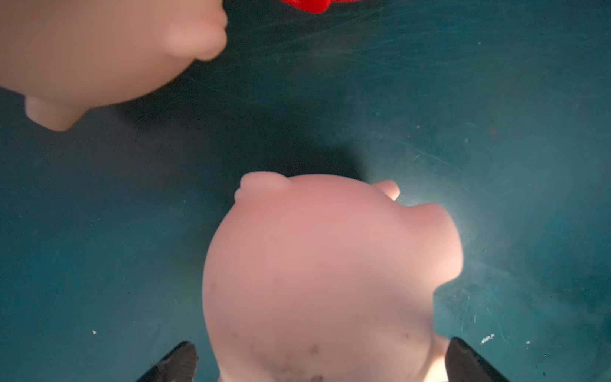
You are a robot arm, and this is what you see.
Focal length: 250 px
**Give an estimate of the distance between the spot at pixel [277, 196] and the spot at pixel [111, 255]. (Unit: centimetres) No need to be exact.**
14

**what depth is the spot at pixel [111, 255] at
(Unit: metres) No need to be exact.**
0.17

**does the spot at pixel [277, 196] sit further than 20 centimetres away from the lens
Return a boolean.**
False

